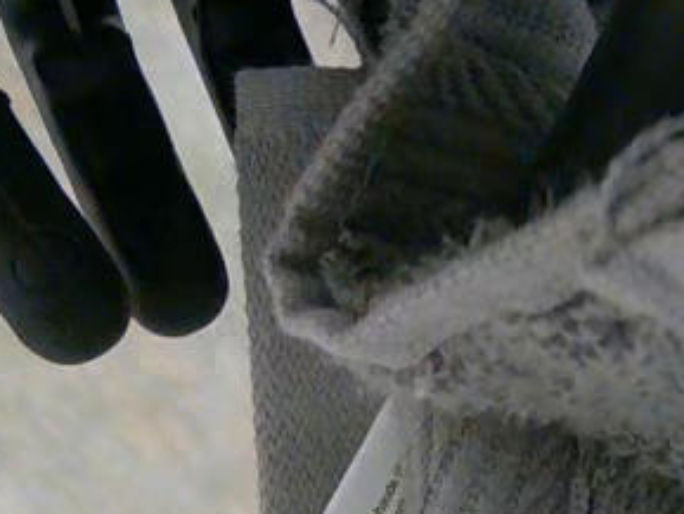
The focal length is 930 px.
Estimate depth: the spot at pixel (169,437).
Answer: ~65.3 cm.
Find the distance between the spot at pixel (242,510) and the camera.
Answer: ~66.8 cm.
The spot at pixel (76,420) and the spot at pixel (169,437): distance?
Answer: ~6.5 cm.
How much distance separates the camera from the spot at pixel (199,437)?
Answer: ~65.9 cm.
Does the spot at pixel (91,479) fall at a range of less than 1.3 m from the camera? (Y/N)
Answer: Y.
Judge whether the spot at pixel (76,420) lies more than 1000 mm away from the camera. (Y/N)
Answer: N.
